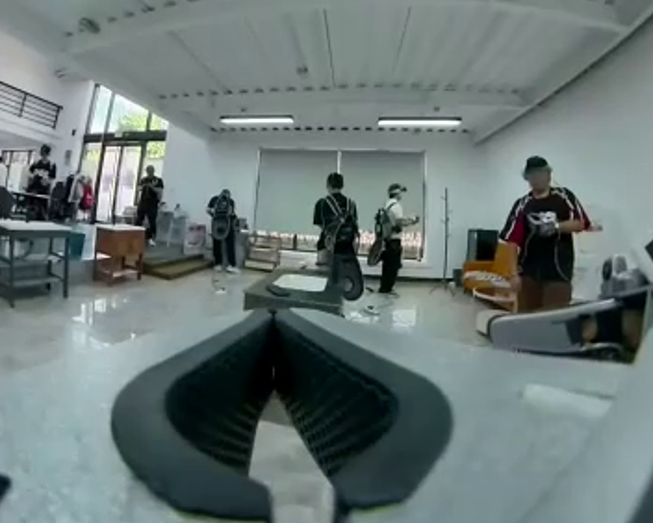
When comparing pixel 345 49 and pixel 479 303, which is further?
pixel 479 303

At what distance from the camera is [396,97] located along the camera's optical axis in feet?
11.065

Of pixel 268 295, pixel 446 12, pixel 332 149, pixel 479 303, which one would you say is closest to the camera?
pixel 268 295

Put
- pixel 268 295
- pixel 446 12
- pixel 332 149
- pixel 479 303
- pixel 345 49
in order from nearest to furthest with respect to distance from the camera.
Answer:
pixel 268 295 → pixel 446 12 → pixel 345 49 → pixel 479 303 → pixel 332 149

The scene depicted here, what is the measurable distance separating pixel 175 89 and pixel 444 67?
377.3 centimetres

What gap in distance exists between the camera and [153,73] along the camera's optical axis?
2.651m

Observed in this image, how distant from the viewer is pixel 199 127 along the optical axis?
4.397 m

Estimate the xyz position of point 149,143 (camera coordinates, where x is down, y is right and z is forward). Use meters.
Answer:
(-2.081, -3.336, 4.264)

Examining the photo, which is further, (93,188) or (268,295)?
(93,188)

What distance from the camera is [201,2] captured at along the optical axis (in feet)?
4.761

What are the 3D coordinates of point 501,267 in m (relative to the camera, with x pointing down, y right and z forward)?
(0.229, 2.805, 4.409)

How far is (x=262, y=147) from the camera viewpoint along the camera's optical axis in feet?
16.091

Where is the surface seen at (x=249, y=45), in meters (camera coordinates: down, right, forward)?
(-2.205, -0.742, 2.230)

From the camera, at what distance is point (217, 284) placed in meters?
4.161

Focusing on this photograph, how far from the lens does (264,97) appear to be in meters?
3.445

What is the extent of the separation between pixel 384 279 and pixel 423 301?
0.674 metres

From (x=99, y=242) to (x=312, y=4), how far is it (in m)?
3.706

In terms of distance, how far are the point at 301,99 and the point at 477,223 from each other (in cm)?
402.0

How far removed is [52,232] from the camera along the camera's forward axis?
2079mm

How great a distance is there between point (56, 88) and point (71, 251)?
3812mm

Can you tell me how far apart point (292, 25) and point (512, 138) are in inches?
157.27

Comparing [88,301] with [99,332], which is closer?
[99,332]

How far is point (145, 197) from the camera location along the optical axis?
4.481 metres
